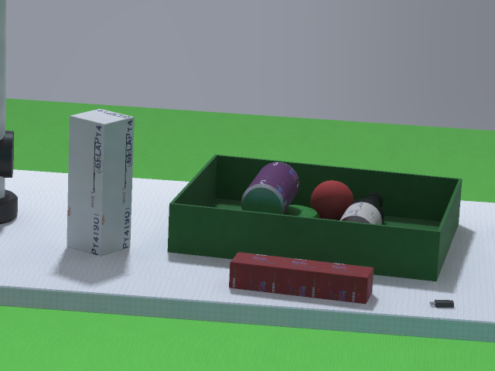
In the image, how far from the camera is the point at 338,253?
284.1cm

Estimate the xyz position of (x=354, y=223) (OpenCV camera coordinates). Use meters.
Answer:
(0.155, 0.055, 2.825)

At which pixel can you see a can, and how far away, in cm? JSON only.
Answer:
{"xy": [271, 189], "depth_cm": 290.0}

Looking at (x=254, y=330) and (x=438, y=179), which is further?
(x=254, y=330)

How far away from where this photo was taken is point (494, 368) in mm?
5120

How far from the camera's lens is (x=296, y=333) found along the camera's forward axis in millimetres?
5306

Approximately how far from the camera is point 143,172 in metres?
6.801

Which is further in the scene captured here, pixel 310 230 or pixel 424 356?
pixel 424 356

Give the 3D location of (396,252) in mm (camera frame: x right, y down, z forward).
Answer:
(215, 96, 2823)

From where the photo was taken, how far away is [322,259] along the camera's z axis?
284.9 cm

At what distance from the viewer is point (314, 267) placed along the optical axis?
2736 millimetres

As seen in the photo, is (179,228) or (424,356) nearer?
(179,228)

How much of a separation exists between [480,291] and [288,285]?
0.919 feet

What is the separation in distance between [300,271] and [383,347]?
2.548 metres

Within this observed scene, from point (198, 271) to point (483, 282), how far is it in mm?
412

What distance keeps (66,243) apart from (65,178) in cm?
37.0

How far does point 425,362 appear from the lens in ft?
16.847

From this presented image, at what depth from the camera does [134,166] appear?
6.874m
